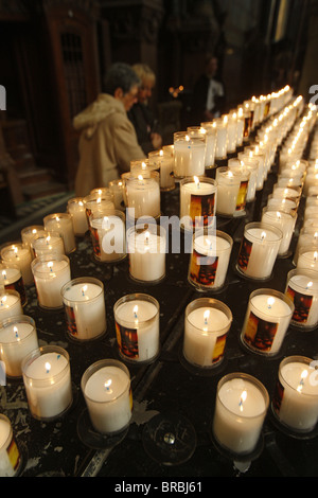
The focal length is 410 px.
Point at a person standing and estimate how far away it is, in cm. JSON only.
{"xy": [107, 131], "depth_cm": 248.8}
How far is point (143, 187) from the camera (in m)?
1.522
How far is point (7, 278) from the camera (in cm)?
149.1
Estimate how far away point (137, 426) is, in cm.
122.7
